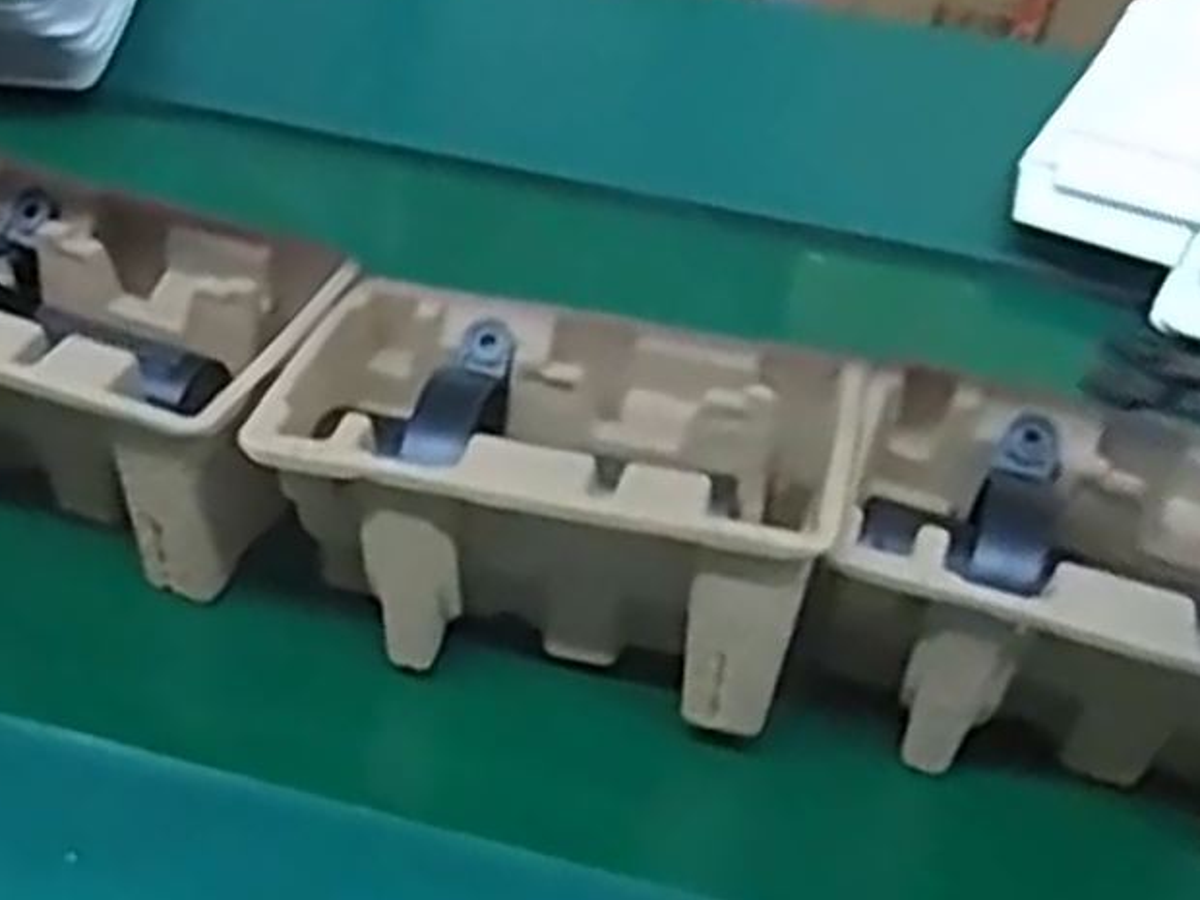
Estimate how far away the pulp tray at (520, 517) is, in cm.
62.5
